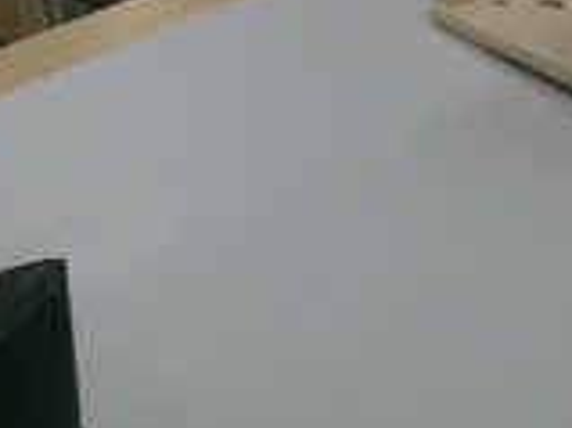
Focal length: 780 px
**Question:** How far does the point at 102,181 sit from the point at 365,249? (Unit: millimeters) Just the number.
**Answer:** 122

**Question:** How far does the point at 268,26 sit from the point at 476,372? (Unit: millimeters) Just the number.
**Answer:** 273

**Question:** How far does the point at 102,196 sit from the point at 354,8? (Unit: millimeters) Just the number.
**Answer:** 213

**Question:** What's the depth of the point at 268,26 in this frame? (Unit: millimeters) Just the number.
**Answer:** 455

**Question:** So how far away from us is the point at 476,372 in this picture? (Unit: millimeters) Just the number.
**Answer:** 244

